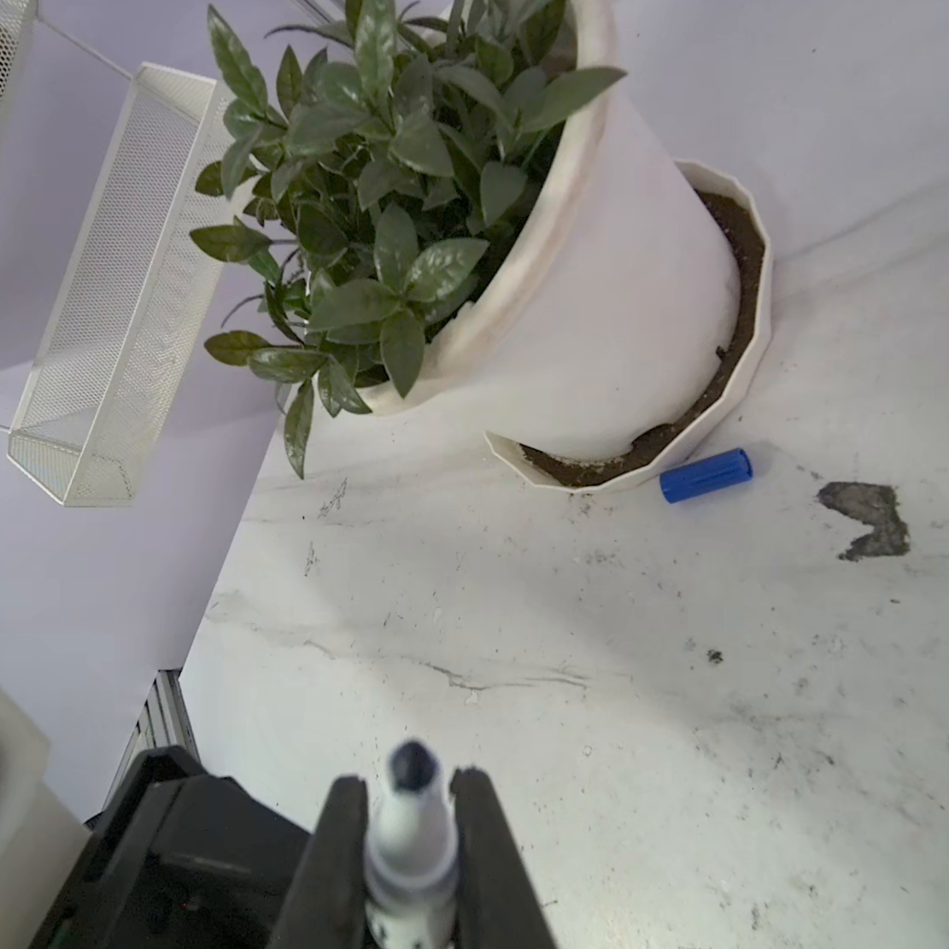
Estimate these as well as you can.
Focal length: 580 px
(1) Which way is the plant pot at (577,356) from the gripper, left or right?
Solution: Right, no doubt.
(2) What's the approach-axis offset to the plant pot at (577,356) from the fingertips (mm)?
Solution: Estimated 145 millimetres.
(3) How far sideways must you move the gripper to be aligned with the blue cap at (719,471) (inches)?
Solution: 5.2 inches to the right, approximately.
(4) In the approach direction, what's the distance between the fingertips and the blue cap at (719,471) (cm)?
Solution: The blue cap at (719,471) is 15.1 centimetres ahead.
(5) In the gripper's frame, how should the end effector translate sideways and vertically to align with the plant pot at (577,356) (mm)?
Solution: You'd move 66 millimetres to the right and 29 millimetres up.
